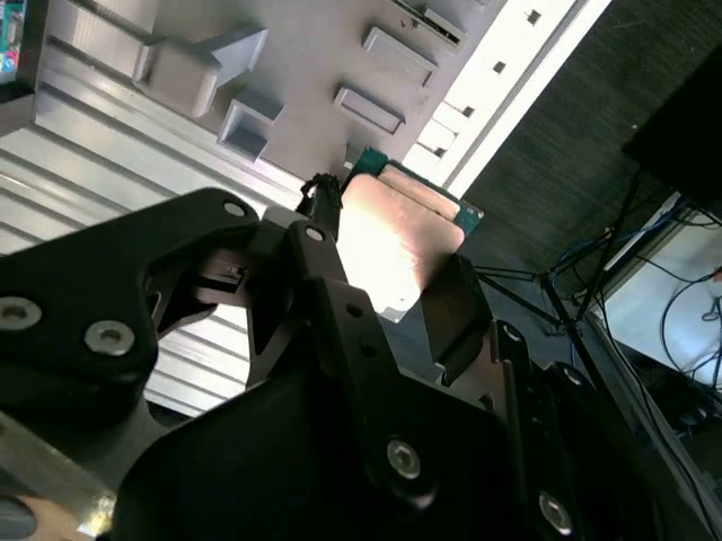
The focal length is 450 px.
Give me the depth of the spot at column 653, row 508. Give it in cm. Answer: Estimated at 8.4cm.
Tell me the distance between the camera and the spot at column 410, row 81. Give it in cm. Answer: Its depth is about 34.4cm.
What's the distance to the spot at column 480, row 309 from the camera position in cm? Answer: It's about 13.2cm away.
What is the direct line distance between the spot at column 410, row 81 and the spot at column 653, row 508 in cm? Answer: It's about 32.2cm.
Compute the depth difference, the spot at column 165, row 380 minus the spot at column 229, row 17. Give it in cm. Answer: About 22.4cm.
